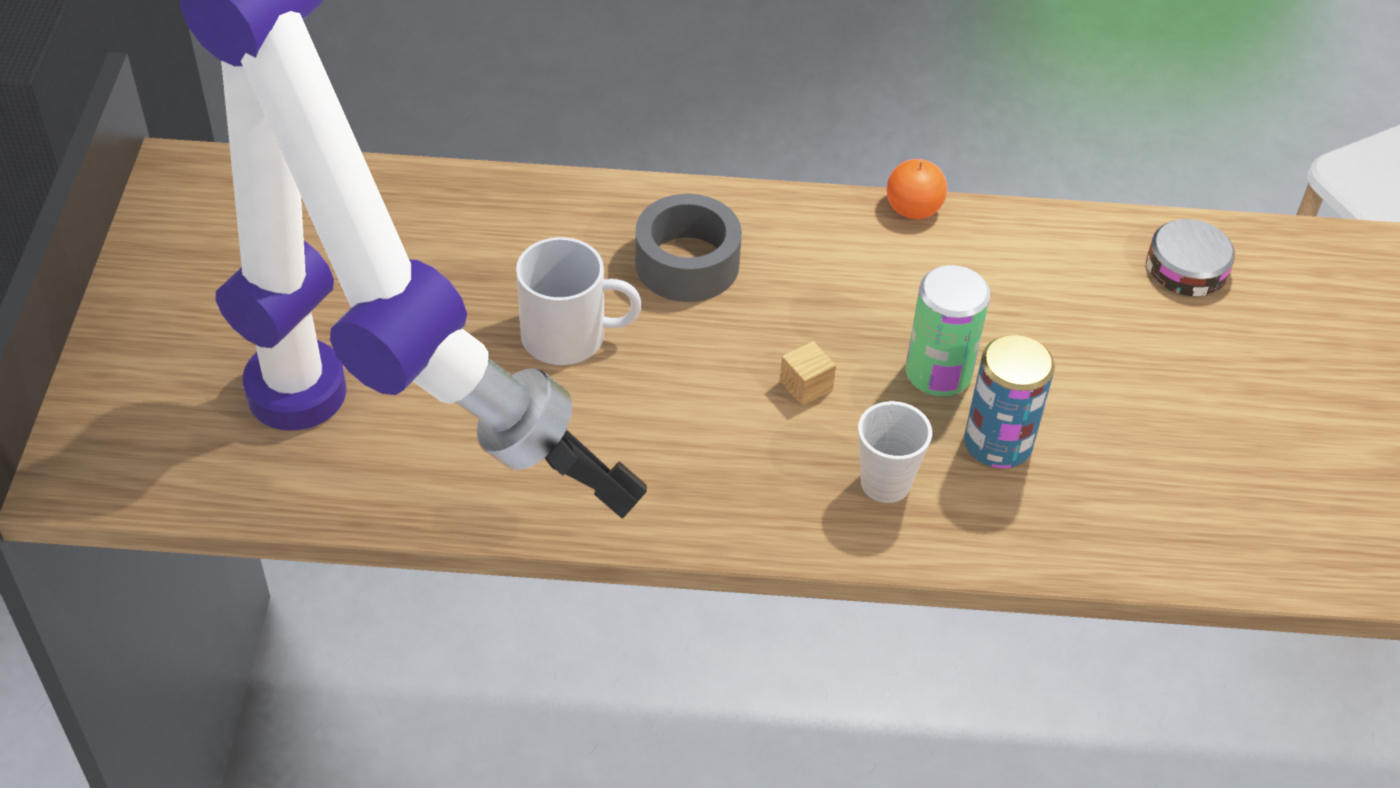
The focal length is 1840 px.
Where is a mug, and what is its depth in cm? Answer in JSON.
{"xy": [571, 317], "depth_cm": 175.0}
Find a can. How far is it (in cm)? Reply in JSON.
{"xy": [947, 330], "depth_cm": 171.1}
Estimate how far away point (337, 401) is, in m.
1.741
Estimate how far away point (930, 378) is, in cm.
176.7
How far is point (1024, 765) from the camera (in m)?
2.548
